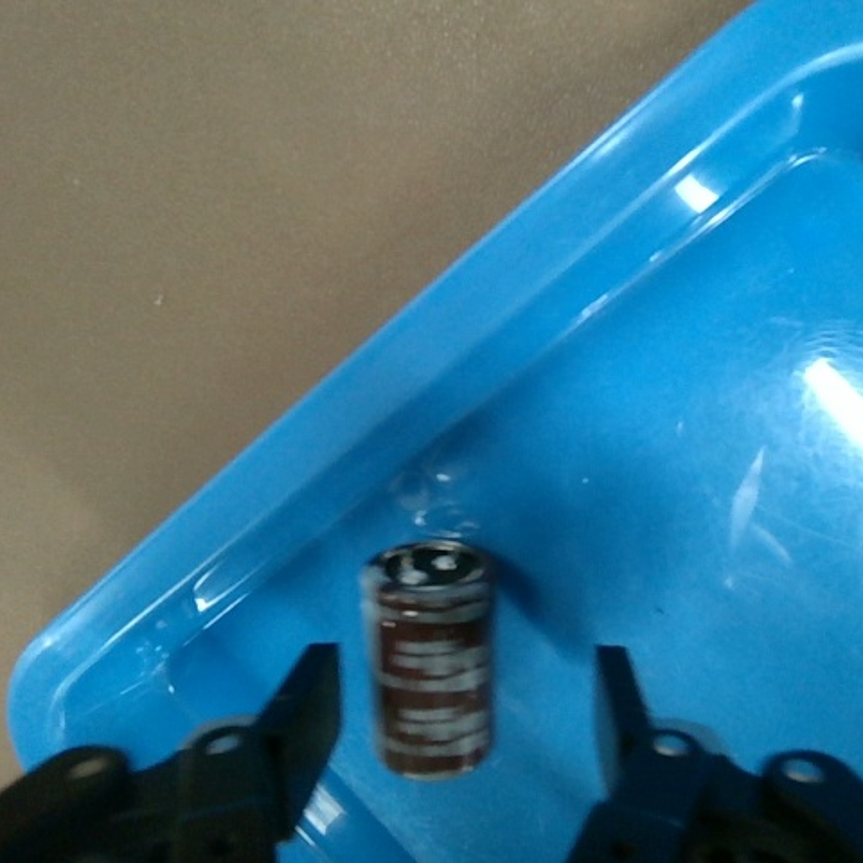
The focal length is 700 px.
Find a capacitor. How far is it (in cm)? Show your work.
Pixel: (425, 588)
Edges: (427, 542), (427, 777)
Span in the image = 777 - 542 = 235 px
True span ≈ 5.1 cm
Distance = focal length · true span / span in the image = 700 · 5.1 / 235 = 15.2 cm
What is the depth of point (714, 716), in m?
0.17
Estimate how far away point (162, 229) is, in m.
0.16
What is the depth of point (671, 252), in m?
0.14
